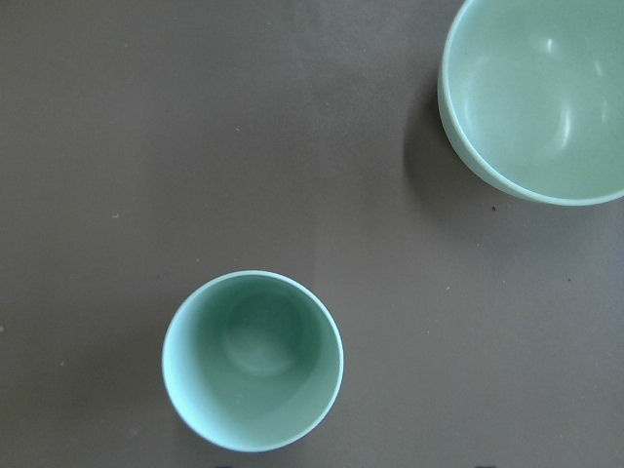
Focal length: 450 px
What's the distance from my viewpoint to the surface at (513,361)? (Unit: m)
0.282 m

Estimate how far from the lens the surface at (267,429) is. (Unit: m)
0.205 m

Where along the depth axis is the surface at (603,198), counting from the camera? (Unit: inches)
9.0 in

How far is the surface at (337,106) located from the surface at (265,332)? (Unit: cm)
14.9 cm

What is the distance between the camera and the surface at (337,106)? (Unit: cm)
28.7 cm

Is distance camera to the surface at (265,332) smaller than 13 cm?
no

